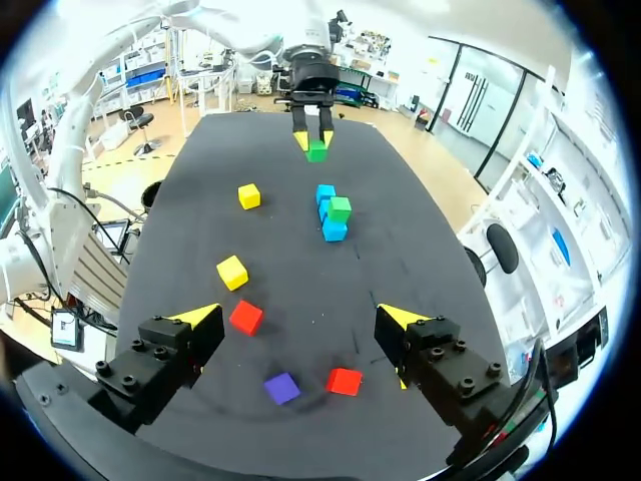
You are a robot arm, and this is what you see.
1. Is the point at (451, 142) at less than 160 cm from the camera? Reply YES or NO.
NO
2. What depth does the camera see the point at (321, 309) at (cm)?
27.7 cm
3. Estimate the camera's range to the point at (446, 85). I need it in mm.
2862 mm
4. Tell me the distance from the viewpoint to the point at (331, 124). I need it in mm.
354 mm
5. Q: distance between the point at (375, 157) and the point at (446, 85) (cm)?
455.3 cm
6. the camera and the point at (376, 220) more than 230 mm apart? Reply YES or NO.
YES
